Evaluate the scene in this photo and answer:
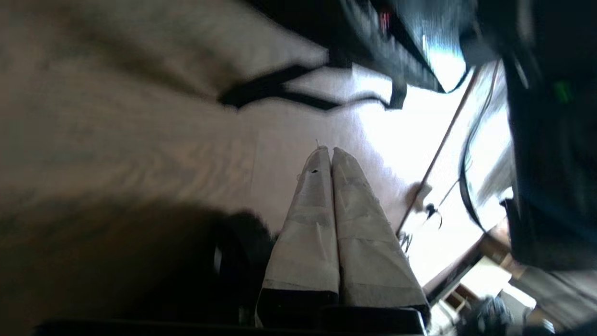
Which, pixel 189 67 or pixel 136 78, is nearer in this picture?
pixel 136 78

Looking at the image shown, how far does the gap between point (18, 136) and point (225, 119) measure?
0.235 metres

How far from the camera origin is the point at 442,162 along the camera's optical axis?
1151 mm

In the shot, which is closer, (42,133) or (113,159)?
(42,133)

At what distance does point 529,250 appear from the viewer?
0.786 feet

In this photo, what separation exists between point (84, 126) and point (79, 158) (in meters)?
0.040

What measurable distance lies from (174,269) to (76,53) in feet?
1.225

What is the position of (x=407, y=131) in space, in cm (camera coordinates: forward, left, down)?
(88.1, -30.7, -10.3)

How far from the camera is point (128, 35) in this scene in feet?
1.095

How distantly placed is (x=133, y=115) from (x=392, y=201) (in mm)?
872

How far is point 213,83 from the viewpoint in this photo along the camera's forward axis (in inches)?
16.79

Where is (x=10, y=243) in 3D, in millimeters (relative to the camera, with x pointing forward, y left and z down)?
(350, 325, 85)

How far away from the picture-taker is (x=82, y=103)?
33.4 cm

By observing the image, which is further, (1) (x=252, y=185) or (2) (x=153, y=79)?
(1) (x=252, y=185)

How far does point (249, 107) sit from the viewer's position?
48.6 cm

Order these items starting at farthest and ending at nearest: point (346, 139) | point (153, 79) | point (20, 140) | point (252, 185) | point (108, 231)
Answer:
point (346, 139) > point (252, 185) > point (108, 231) > point (153, 79) > point (20, 140)

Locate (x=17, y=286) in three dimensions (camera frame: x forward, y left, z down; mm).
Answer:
(376, 341, 144)

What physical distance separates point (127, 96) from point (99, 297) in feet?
1.029

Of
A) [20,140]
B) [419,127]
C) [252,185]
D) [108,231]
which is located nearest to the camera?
[20,140]

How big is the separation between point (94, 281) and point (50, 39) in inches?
12.94

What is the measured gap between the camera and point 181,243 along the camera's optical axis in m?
0.526

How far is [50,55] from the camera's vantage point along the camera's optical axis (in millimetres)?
299

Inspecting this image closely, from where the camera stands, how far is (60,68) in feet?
1.010
